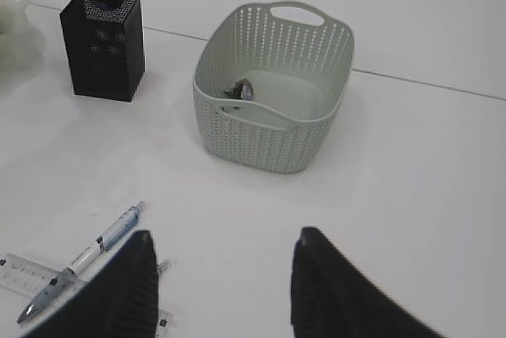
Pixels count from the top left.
From the hand camera, give the ruler's vertical offset from the gripper centerline.
(A) up 8 in
(B) down 8 in
Answer:
(B)
Quick one: fingertip distance to the grey pen at (106, 241)?
(A) 30 in
(B) 14 in
(C) 20 in
(D) 9 in
Answer:
(B)
Determine the left-right offset of the ruler from the fingertips.
(A) left 7 in
(B) right 7 in
Answer:
(A)
Robot, how far forward along the gripper's pointing direction is the ruler from your fingertips?
(A) 9 in
(B) 15 in
(C) 25 in
(D) 41 in
Answer:
(A)
